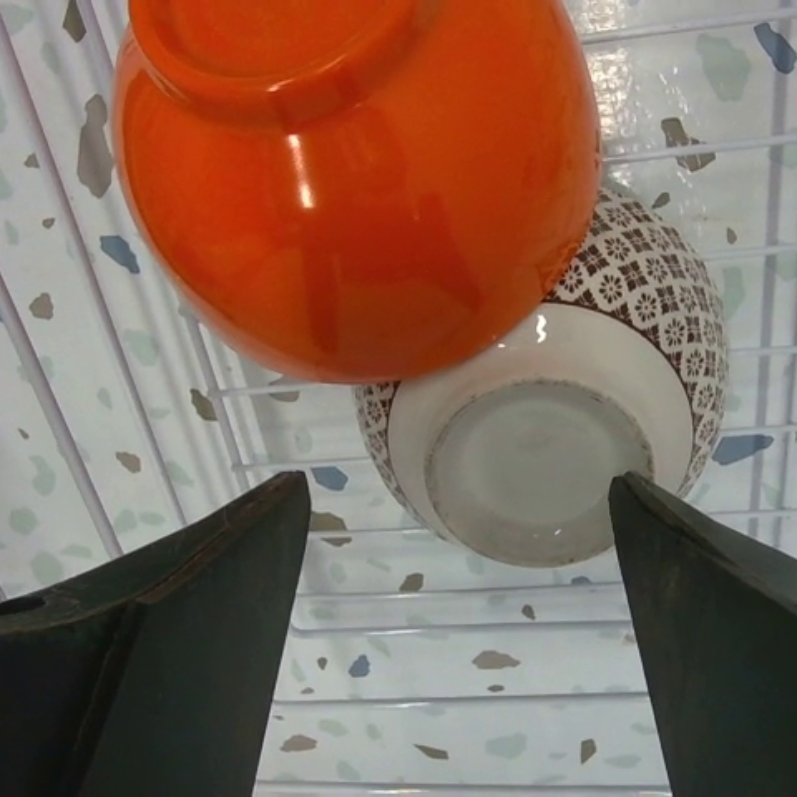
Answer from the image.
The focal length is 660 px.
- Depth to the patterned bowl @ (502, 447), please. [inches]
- Roughly 5.8 inches from the viewpoint.
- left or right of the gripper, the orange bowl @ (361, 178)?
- Easy: left.
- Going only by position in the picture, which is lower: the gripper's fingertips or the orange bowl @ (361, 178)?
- In the picture, the gripper's fingertips appear lower than the orange bowl @ (361, 178).
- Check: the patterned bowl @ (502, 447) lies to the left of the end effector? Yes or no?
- no
